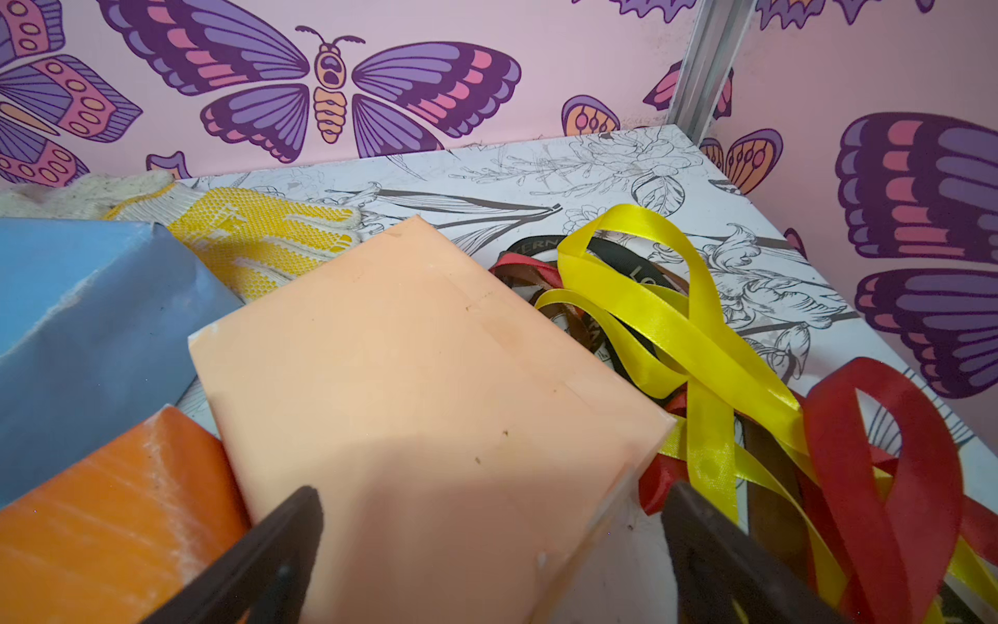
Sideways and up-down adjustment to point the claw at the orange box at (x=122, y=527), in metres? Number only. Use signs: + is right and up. [-0.102, -0.007]
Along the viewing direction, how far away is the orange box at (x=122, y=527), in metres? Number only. 0.097
